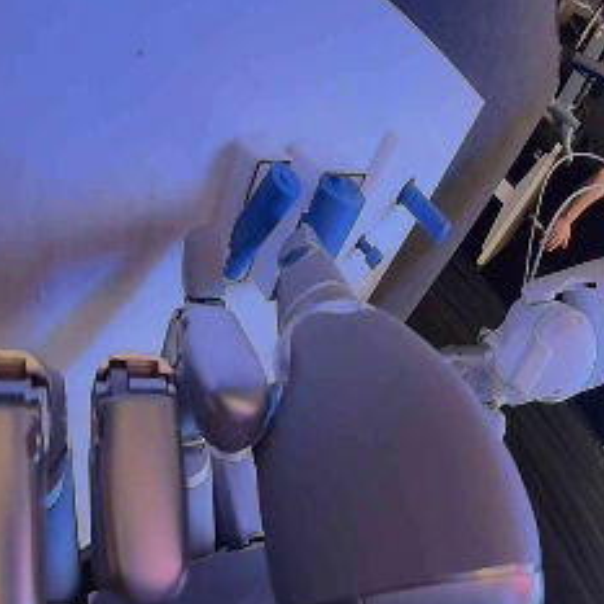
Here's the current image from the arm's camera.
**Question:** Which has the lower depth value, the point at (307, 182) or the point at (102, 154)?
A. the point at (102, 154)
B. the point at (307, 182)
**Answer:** A

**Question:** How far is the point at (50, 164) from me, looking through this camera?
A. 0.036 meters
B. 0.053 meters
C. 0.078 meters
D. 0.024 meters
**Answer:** C

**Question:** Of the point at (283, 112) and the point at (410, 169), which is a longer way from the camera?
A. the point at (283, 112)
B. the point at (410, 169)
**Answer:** B

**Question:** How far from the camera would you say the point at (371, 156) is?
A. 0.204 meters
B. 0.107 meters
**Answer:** A

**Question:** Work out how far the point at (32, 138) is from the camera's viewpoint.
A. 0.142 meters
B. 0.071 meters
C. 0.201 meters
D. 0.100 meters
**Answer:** B

